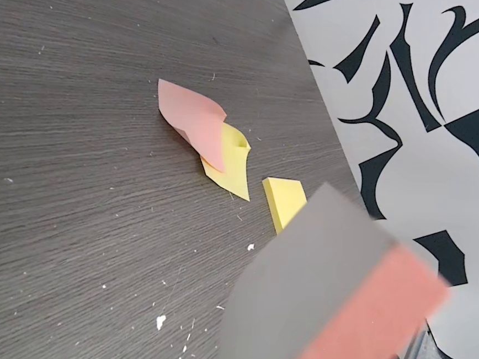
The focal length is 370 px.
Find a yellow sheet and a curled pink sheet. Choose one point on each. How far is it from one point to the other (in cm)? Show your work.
Yellow sheet: pixel (230, 180), depth ≈ 38.5 cm
Curled pink sheet: pixel (193, 113), depth ≈ 35.2 cm
Difference across the image ≈ 6.7 cm
Depth difference = 38.5 - 35.2 = 3.3 cm
Distance = √(difference across the image² + depth difference²) = √(6.7² + 3.3²) = 7.5 cm
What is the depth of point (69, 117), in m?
0.26
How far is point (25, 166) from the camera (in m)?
0.23
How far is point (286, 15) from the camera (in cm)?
70.0
